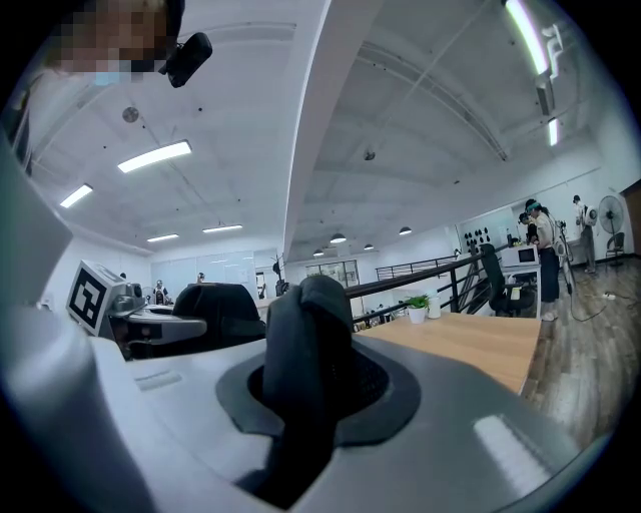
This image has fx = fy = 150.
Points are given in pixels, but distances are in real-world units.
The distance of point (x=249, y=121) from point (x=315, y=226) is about 15.4 feet.
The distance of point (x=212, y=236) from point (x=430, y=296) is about 21.6 feet.
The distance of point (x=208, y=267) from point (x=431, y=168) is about 27.2 feet.
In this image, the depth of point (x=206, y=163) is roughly 8.4 feet.
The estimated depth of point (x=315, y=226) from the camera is 21.0 feet.
